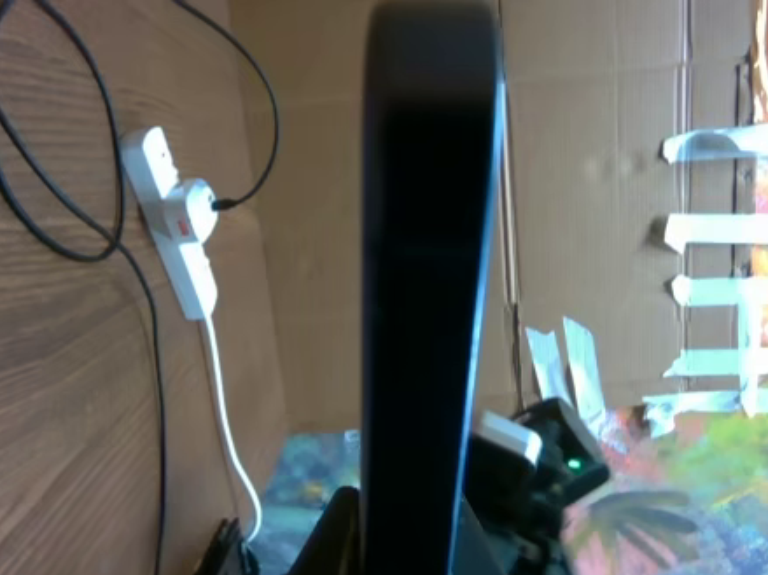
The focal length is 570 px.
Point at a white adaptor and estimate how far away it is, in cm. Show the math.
Pixel: (181, 217)
Endpoints: (150, 233), (212, 208)
Span in the image = √((212 − 150)² + (233 − 208)²) = 67 px
Real span ≈ 6.4 cm
Distance from the camera = focal length × real span ÷ span in the image = 570 × 6.4 ÷ 67 = 54.4 cm
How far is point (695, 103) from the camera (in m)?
0.945
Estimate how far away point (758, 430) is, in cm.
107.1
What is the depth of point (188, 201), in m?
0.528
